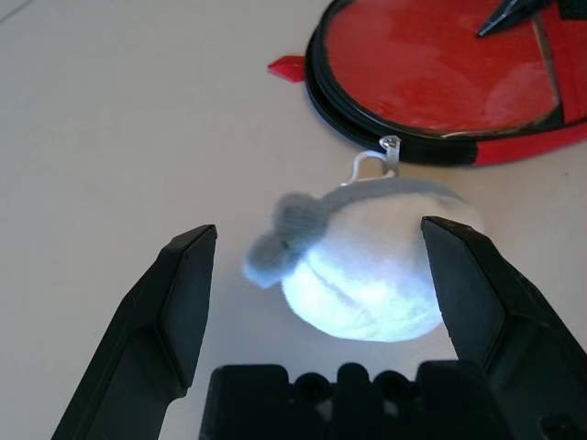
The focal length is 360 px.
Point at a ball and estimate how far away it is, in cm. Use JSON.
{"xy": [376, 276], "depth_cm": 12.3}
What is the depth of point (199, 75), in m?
0.276
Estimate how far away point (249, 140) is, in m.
0.245
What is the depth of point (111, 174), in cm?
23.6
